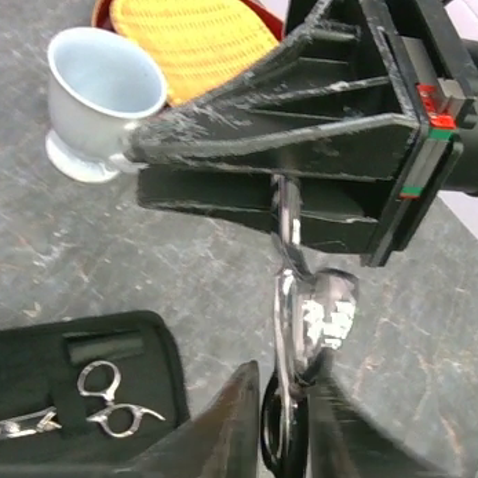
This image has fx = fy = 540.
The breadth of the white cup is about 8 cm.
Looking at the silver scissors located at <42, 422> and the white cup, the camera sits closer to the silver scissors.
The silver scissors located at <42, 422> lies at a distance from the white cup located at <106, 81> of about 27 cm.
